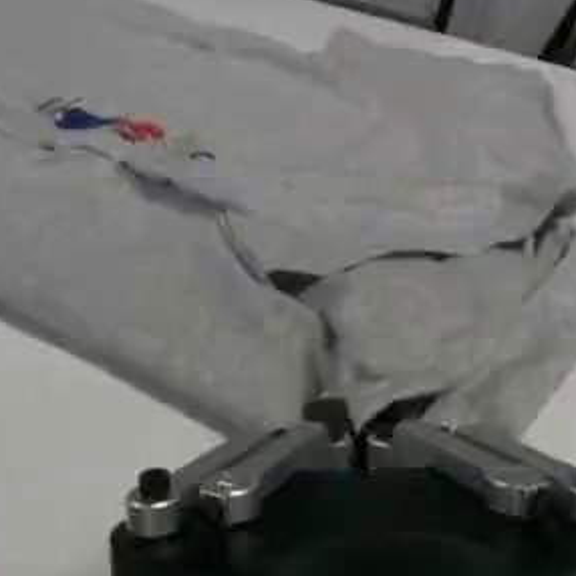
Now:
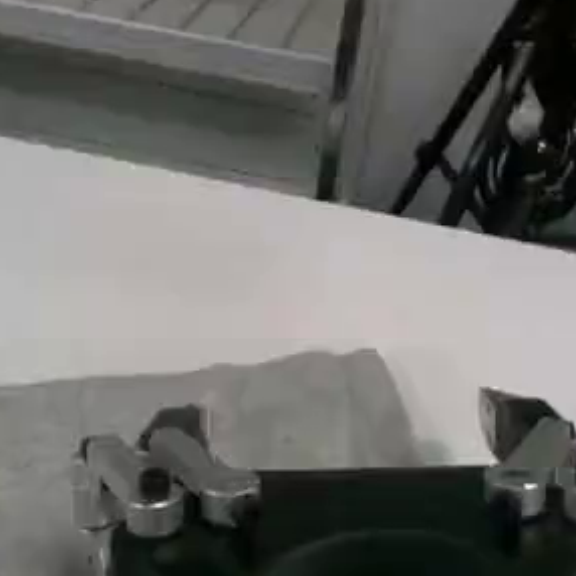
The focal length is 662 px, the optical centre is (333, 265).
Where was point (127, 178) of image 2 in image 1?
[315, 7]
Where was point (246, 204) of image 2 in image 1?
[385, 26]
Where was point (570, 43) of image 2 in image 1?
out of view
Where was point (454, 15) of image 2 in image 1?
out of view
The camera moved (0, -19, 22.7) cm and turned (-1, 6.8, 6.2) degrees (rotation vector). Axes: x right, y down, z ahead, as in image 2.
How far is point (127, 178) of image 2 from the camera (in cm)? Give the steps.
In image 1: (315, 7)
Lens distortion: small
Corrected for the turn = (315, 7) rotated by (1, -6.8, -6.2) degrees = (206, -2)
Shift in y = -2 − 178 = -180 px
Pixels from centre = -2 − 265 = -267 px
Depth = (focal length × move down − pixels from centre × move ahead) / shift = (662 × (-19) − (-267) × 22.7) / (-180) = (-12578 − (-6060.9)) / (-180) = -6517.1 / (-180) = 36.2 cm
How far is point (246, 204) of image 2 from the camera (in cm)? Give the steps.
In image 1: (385, 26)
Lens distortion: small
Corrected for the turn = (385, 26) rotated by (1, -6.8, -6.2) degrees = (280, 13)
Shift in y = 13 − 204 = -191 px
Pixels from centre = 13 − 265 = -252 px
Depth = (focal length × move down − pixels from centre × move ahead) / shift = (662 × (-19) − (-252) × 22.7) / (-191) = (-12578 − (-5720.4)) / (-191) = -6857.6 / (-191) = 35.9 cm
